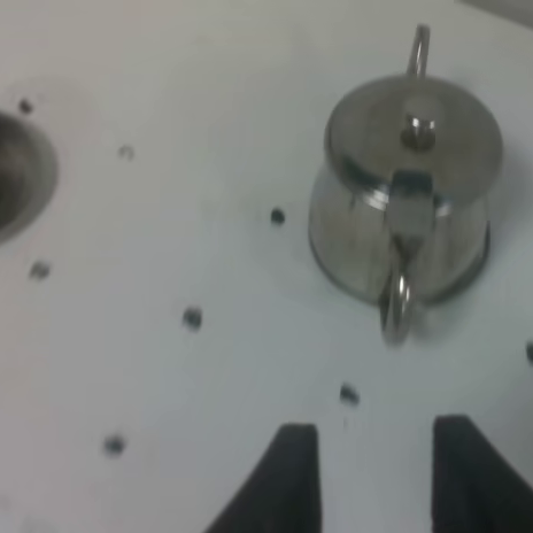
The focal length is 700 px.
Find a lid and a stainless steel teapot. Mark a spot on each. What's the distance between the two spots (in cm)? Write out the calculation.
Lid: pixel (410, 121), depth ~ 27.6 cm
Stainless steel teapot: pixel (414, 144), depth ~ 27.3 cm
Difference in the image plane ~ 1.0 cm
Depth difference = 27.6 - 27.3 = 0.3 cm
Total distance = sqrt(difference in the image plane**2 + depth difference**2) = sqrt(1.0**2 + 0.3**2) = 1.0 cm
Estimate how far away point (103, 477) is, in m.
0.316
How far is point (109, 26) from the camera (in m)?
0.429
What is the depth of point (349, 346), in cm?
34.5
